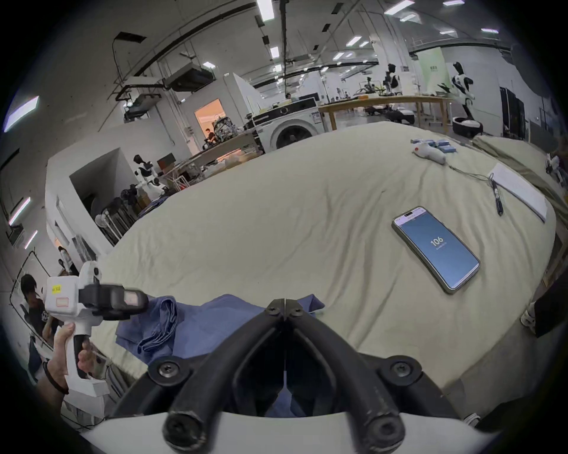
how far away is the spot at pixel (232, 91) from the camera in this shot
About 462 centimeters
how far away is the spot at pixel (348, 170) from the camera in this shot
About 44 centimeters
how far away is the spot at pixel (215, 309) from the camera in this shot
About 21 centimeters
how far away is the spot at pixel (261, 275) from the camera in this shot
About 27 centimeters
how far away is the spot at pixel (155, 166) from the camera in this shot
About 431 centimeters
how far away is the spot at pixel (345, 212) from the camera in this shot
About 31 centimeters
